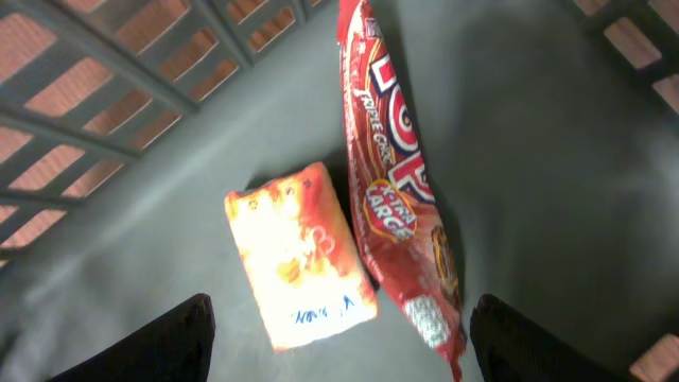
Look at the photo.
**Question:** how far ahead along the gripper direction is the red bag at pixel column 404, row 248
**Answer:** 0.058 meters from the fingertips.

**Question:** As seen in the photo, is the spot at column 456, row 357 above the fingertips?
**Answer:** No.

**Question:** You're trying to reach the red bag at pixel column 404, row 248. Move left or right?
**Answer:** Right for the red bag at pixel column 404, row 248.

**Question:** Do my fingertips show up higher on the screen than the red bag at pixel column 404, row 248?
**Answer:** No.

